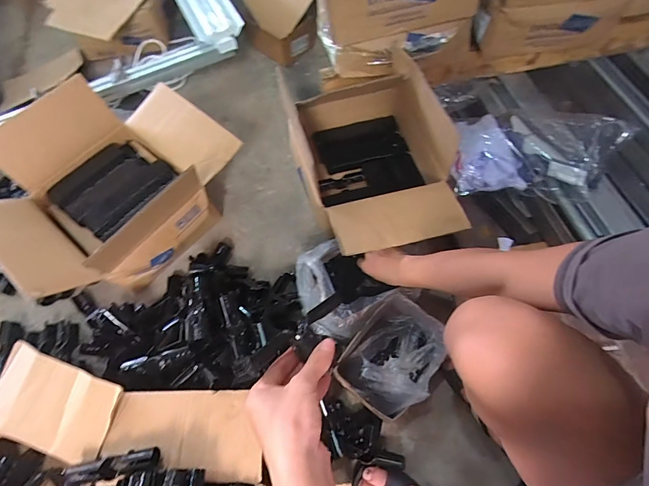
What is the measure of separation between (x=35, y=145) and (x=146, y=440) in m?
0.68

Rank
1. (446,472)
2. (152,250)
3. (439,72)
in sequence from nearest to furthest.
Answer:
(446,472) → (152,250) → (439,72)

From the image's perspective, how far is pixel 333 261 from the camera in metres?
0.82

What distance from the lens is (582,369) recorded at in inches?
14.70

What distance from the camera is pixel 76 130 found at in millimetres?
866

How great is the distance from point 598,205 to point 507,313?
0.59m

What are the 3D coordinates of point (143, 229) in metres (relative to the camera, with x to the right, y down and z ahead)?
(-0.342, -0.025, 0.707)

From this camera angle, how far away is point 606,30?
36.58 inches

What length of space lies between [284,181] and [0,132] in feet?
2.00

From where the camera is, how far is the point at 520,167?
0.86m

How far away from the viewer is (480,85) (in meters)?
0.94

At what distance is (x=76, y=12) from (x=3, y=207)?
70.9 cm

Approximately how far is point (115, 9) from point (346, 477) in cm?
135.8

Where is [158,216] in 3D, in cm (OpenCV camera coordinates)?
(-31.7, -5.0, 71.5)

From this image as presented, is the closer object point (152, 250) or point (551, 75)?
point (152, 250)

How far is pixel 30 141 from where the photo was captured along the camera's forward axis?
820mm

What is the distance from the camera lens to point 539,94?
1.02 meters

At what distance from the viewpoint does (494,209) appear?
2.859ft

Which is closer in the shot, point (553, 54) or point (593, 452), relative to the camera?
point (593, 452)

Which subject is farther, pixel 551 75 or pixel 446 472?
pixel 551 75

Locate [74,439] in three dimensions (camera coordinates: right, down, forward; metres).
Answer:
(-0.405, 0.318, 0.607)

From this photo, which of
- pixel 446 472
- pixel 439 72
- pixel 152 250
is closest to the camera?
pixel 446 472

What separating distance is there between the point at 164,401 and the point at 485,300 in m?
0.54
